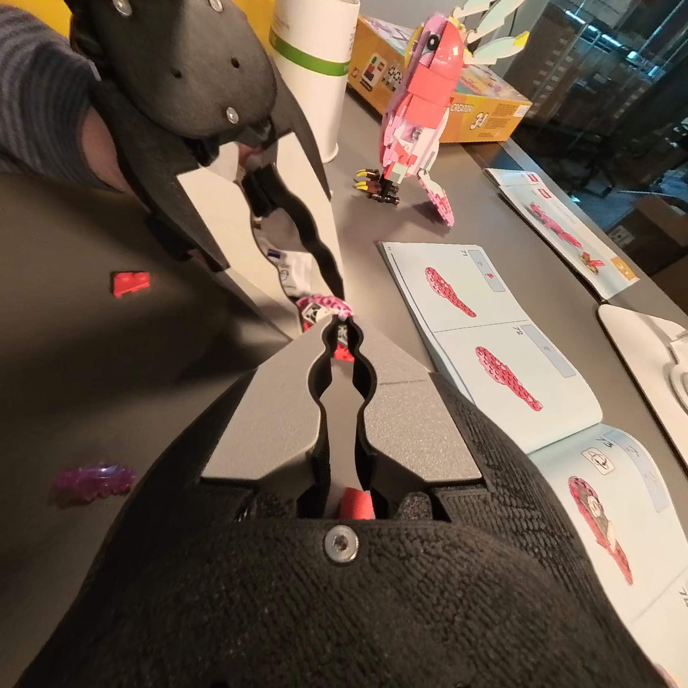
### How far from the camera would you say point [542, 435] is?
approx. 7.8 in

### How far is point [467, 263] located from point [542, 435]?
approx. 6.6 in

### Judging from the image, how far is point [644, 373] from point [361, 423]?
approx. 13.8 in

